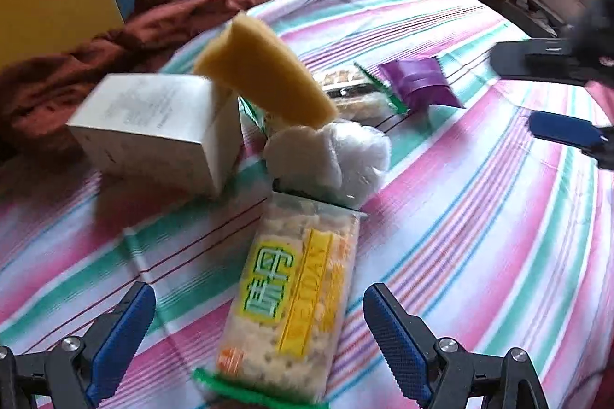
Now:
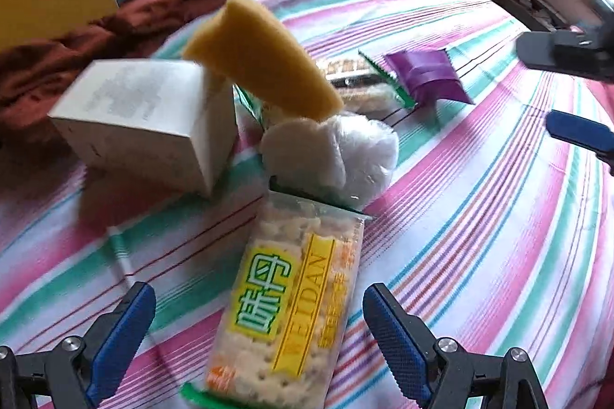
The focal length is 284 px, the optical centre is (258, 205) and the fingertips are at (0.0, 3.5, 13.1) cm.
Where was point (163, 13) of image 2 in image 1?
[170, 29]
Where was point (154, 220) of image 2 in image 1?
[167, 221]
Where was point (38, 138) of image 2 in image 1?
[54, 146]
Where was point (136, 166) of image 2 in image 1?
[149, 173]
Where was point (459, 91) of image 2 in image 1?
[449, 96]
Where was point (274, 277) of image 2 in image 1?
[278, 268]
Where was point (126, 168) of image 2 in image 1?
[141, 175]
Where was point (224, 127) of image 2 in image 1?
[231, 135]
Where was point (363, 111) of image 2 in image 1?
[358, 118]
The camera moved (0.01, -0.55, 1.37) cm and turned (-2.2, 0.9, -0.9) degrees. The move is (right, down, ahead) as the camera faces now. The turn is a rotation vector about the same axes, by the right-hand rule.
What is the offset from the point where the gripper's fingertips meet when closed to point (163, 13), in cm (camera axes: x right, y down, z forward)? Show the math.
Match in image 1: (170, 29)
Lens distortion: too large to triangulate
Estimated depth ≈ 19.1 cm
Right of the camera ≈ -8.1 cm
Down from the camera ≈ -16.4 cm
From the fingertips = (right, down, depth) - fingertips = (-8.1, -16.4, 19.1) - (0.0, 3.5, 13.1) = (-8.1, -19.9, 6.0) cm
Between the fingers? no
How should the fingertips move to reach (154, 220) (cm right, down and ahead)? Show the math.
Match in image 1: (167, 221)
Lens distortion: small
Corrected for the turn = (167, 221) rotated by (2.2, -0.9, 0.9) degrees = (162, 209)
Shift in y = 209 - 220 = -11 px
Pixels from centre = 209 - 205 = 4 px
Depth = (focal length · move down - pixels from centre · move ahead) / shift = (284 · (-0.55) - 4 · 1.37) / (-11) = (-156.2 - 5.48) / (-11) = -161.68 / (-11) = 14.7 cm
Right of the camera ≈ -5.6 cm
Down from the camera ≈ 0.8 cm
From the fingertips = (right, down, depth) - fingertips = (-5.6, 0.8, 14.7) - (0.0, 3.5, 13.1) = (-5.6, -2.7, 1.6) cm
Between the fingers? no
